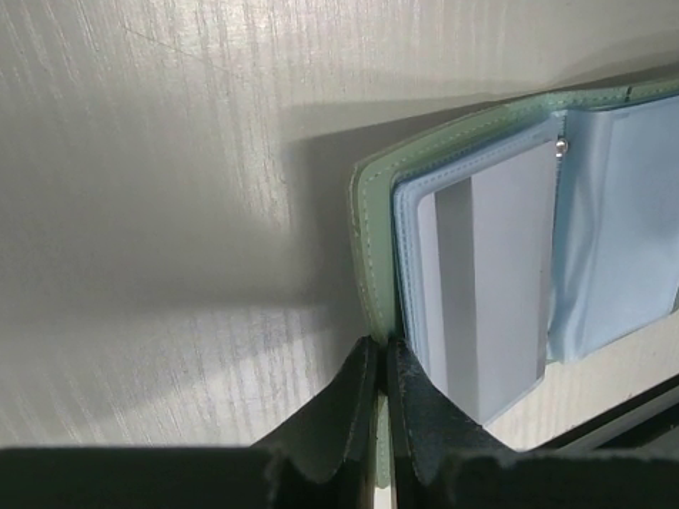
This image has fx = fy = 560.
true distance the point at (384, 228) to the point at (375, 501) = 6 cm
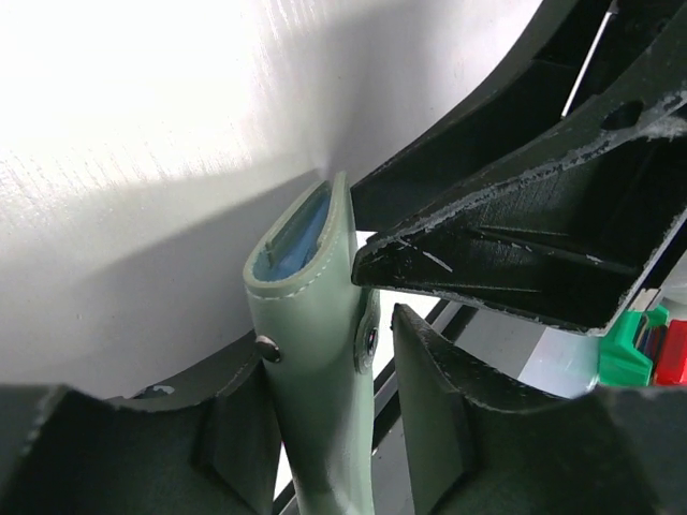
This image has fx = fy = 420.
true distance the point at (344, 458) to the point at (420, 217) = 8 cm
